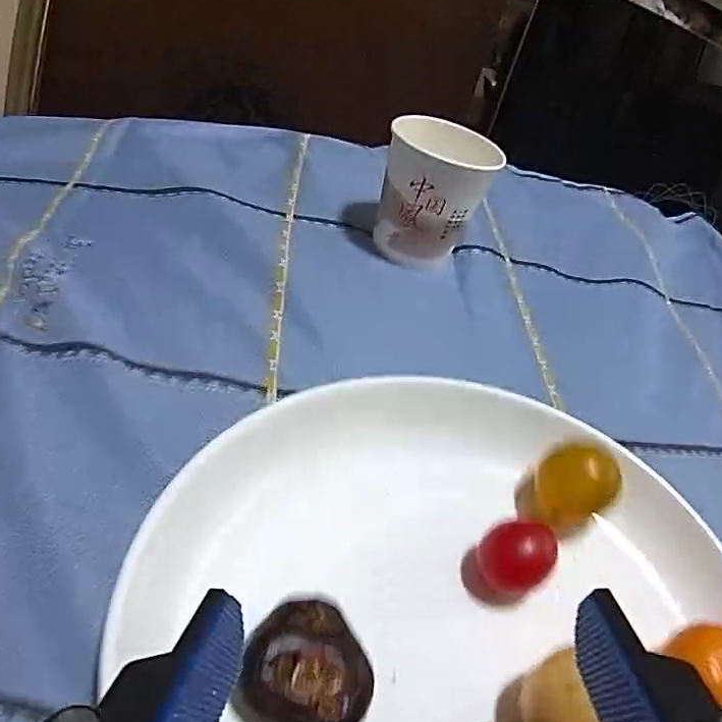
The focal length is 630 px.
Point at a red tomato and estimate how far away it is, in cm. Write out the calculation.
Pixel: (515, 553)
Edges: (476, 557), (556, 557)
Size in the image = 556 - 476 = 80 px
Real size ~ 3.1 cm
Depth = focal length * real size / size in the image = 630 * 3.1 / 80 = 24.4 cm
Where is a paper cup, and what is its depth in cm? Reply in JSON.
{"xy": [442, 166], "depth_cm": 32.9}
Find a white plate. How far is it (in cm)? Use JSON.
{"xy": [356, 493], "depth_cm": 24.4}
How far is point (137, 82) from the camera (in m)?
0.92
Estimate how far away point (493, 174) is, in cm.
34.3
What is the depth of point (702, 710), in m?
0.08
